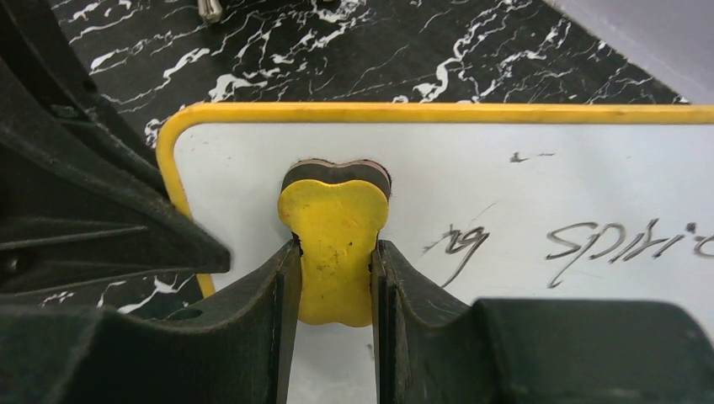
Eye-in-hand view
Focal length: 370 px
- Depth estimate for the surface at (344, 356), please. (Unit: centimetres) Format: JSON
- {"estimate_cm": 20.2}
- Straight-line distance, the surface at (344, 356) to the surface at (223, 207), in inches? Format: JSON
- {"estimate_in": 4.4}
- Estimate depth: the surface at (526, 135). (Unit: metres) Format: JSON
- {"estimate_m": 0.131}
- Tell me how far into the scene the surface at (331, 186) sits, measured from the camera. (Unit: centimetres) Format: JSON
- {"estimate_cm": 12.3}
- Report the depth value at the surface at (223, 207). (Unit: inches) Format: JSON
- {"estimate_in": 5.5}
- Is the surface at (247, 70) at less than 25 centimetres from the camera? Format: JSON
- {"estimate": false}
